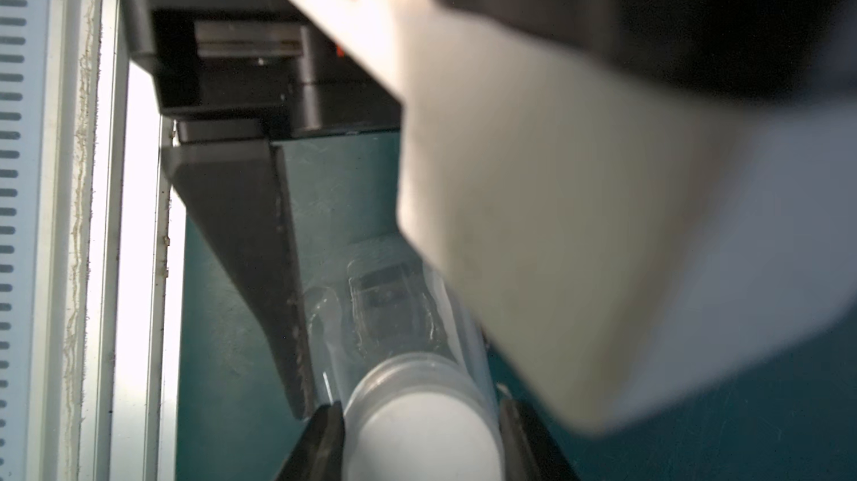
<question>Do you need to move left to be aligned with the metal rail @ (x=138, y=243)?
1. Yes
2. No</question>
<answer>1</answer>
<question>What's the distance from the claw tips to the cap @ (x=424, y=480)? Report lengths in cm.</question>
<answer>1.2 cm</answer>
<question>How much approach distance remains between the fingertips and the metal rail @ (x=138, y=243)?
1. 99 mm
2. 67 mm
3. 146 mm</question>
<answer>3</answer>
